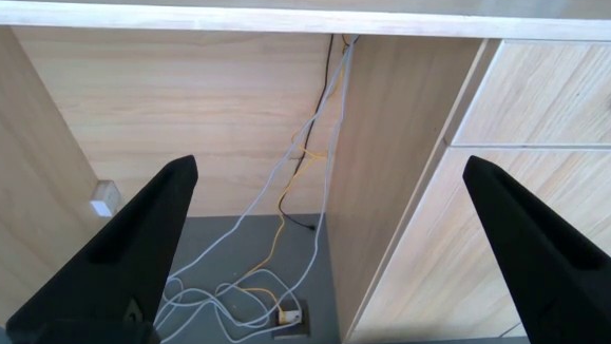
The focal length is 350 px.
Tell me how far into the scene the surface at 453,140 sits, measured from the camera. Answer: The depth is 14.7 in.
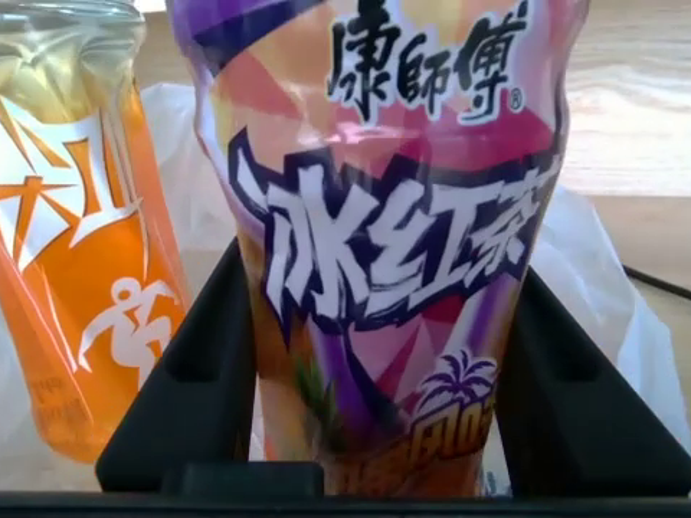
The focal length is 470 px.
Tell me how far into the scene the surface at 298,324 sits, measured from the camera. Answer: The depth is 3.1 in.
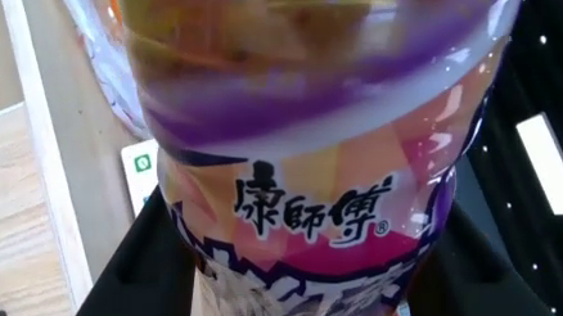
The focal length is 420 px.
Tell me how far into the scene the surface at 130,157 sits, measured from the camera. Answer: The depth is 17.3 in.
